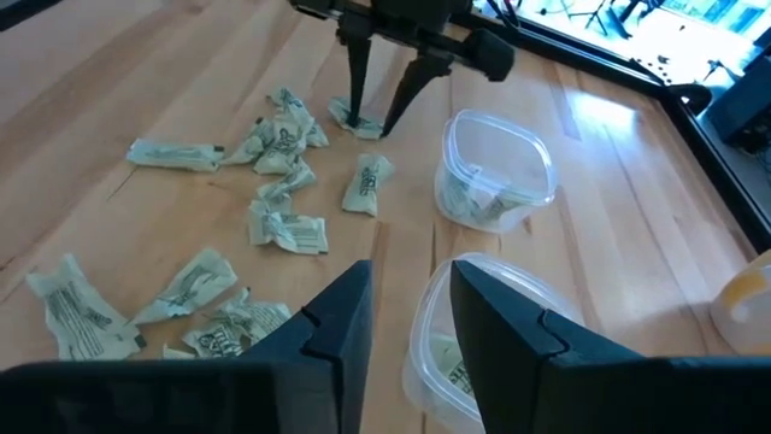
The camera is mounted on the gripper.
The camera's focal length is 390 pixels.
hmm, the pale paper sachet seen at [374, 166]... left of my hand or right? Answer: left
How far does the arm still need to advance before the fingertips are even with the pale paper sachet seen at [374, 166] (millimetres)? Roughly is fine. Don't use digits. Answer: two hundred seven millimetres
